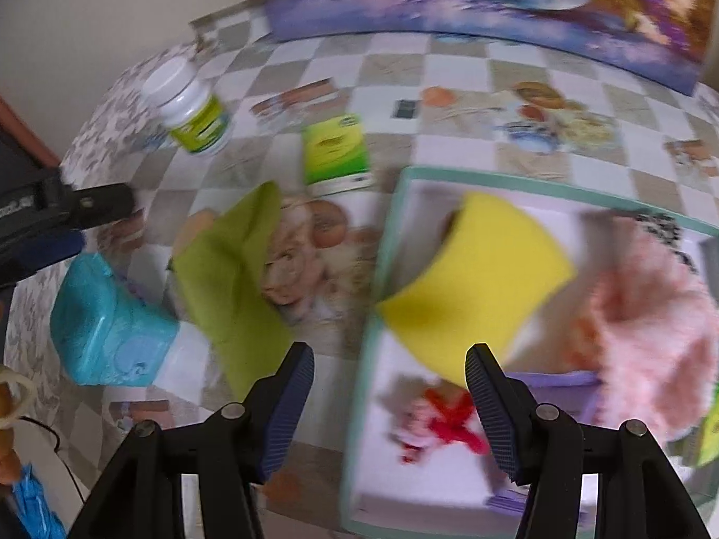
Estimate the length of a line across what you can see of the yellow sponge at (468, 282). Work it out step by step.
Physical size ≈ 5.8 cm
Edges: (436, 255), (519, 326)
Size in pixels = √((519 - 436)² + (326 - 255)²) = 109 px
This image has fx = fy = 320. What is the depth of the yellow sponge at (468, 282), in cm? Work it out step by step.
Depth = focal length × physical size / size in pixels = 320 × 5.8 / 109 = 17.0 cm
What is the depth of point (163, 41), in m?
0.410
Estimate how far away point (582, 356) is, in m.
0.154
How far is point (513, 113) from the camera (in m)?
0.254
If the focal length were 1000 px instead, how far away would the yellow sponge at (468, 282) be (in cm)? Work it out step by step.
Depth = focal length × physical size / size in pixels = 1000 × 5.8 / 109 = 53.2 cm
